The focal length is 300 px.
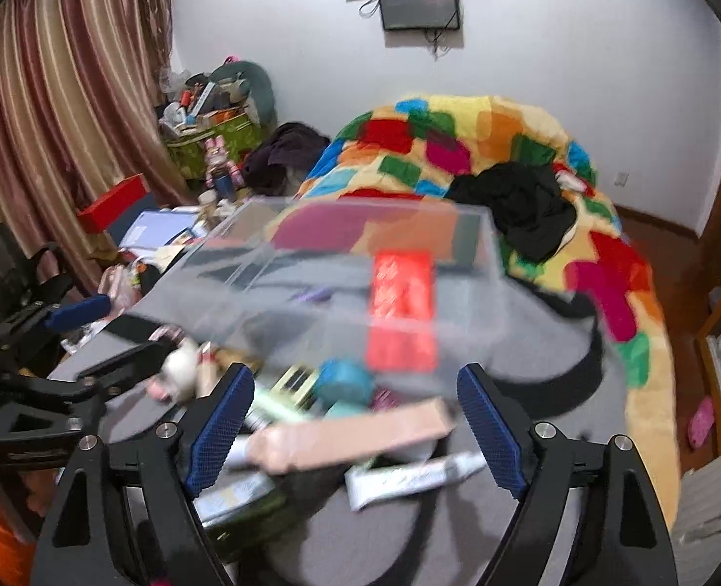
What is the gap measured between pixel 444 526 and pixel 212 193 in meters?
1.200

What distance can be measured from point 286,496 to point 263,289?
23.0cm

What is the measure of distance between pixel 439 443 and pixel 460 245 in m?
0.192

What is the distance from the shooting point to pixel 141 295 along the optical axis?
0.620 meters

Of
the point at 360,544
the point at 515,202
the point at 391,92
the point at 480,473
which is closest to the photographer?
the point at 360,544

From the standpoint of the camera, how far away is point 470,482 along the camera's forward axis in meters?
0.154

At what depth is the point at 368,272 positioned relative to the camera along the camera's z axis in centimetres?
32.2

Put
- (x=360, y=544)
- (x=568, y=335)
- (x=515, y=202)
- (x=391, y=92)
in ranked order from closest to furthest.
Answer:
(x=360, y=544), (x=568, y=335), (x=515, y=202), (x=391, y=92)

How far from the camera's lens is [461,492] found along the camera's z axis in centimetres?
15.0

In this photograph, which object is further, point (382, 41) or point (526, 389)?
point (382, 41)

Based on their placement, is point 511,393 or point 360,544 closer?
point 360,544

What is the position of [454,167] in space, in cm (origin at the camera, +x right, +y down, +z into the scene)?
(25.1, -33.1, 72.9)

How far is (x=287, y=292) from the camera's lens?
1.015 feet

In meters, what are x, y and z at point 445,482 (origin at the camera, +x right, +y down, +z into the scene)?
(0.051, 0.112, 0.149)

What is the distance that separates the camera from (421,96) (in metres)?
1.386

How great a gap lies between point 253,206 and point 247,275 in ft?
0.261

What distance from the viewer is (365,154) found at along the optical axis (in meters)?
0.736

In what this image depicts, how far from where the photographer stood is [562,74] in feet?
3.294

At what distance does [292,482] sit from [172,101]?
2.303m

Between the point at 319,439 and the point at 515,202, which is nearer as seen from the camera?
the point at 319,439

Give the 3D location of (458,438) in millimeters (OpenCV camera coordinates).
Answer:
(66, 97, 180)

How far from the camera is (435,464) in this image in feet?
0.509

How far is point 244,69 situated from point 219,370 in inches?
76.39
